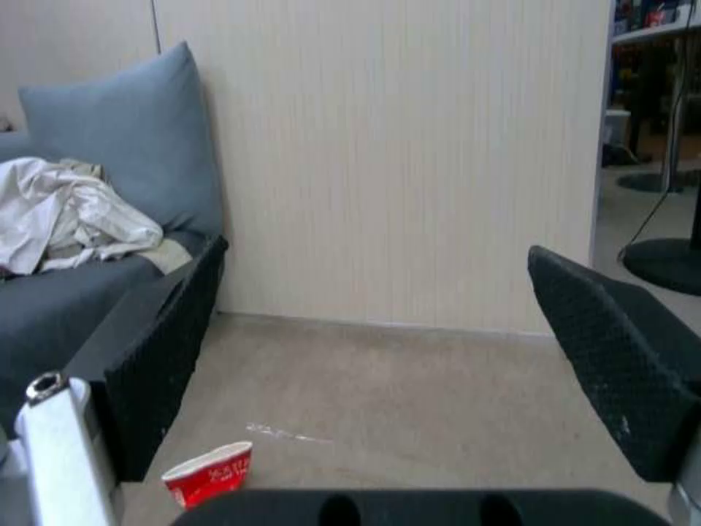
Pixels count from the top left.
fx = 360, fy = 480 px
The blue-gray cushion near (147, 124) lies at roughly 105.2 centimetres from the camera.
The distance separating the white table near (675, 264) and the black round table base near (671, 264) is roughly 1.1 centimetres.
